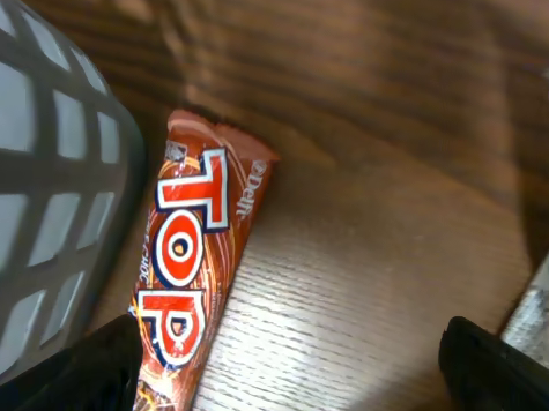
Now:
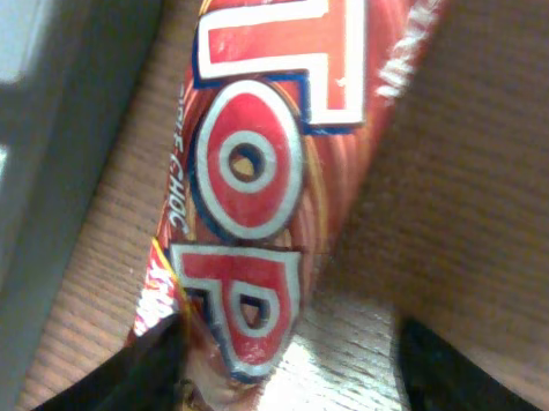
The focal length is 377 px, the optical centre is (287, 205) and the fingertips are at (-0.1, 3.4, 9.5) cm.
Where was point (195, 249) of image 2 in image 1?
[151, 293]
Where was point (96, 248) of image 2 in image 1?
[107, 307]
